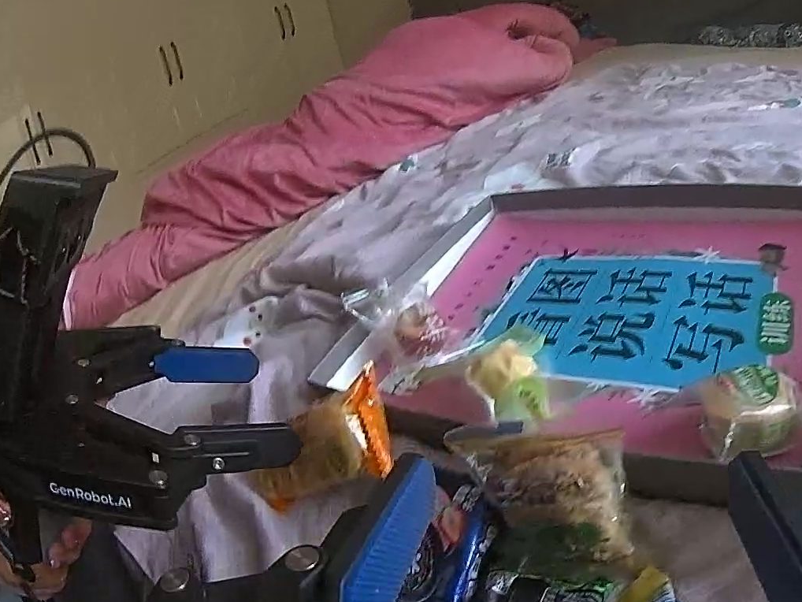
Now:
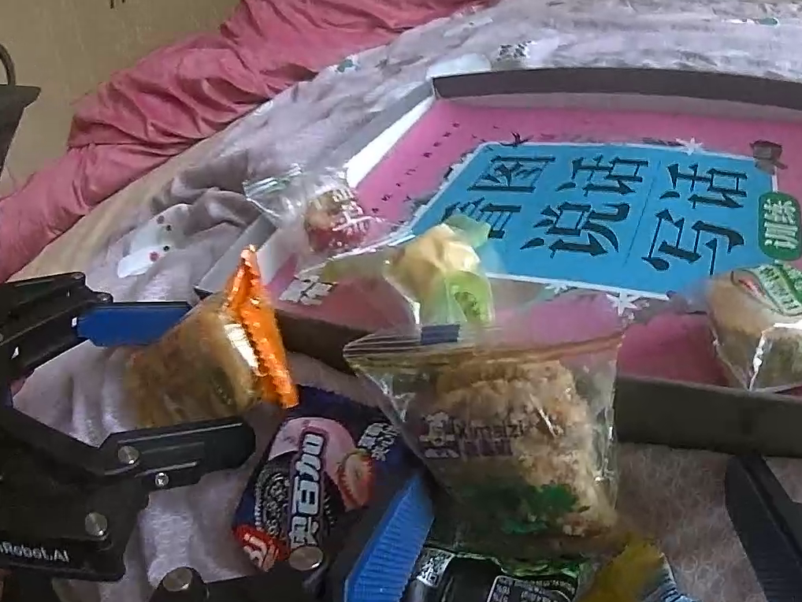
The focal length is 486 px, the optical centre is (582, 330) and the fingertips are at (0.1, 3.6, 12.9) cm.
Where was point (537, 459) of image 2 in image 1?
[574, 506]
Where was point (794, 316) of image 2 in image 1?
[761, 405]
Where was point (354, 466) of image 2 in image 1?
[449, 515]
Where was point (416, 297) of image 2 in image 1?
[491, 396]
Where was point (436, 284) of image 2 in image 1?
[506, 388]
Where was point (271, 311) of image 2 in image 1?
[381, 408]
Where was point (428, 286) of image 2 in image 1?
[500, 389]
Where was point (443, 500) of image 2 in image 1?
[512, 537]
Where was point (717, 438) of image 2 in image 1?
[704, 495]
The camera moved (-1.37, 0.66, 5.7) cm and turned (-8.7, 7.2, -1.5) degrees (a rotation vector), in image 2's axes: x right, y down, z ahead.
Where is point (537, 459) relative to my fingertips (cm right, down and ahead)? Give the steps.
Match in image 1: (574, 506)
Lens distortion: too large to triangulate
Depth by eye ≈ 9.6 cm
Right of the camera = (x − centre x) × depth ÷ focal length = (537 − 582) × 9.6 ÷ 486 = -0.9 cm
Down from the camera = (y − centre y) × depth ÷ focal length = (459 − 330) × 9.6 ÷ 486 = 2.5 cm
Offset = (right, down, depth) − fingertips = (-0.9, 2.5, 9.6) − (0.1, 3.6, 12.9) = (-1.0, -1.1, -3.3) cm
Between the fingers? no
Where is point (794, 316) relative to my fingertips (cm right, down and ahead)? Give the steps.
Match in image 1: (761, 405)
Lens distortion: small
Corrected for the turn = (761, 405) rotated by (8.7, -7.2, 1.5) degrees = (692, 333)
Shift in x = 692 − 794 = -102 px
Pixels from centre = 692 − 582 = 110 px
Depth = (focal length × move right − pixels from centre × move ahead) ÷ shift = (486 × (-1.37) − 110 × 5.7) ÷ (-102) = (-665.82 − 627) ÷ (-102) = -1292.82 ÷ (-102) = 12.7 cm
Right of the camera ≈ 5.9 cm
Down from the camera ≈ -0.4 cm
Offset = (right, down, depth) − fingertips = (5.9, -0.4, 12.7) − (0.1, 3.6, 12.9) = (5.8, -4.0, -0.2) cm
Between the fingers? no
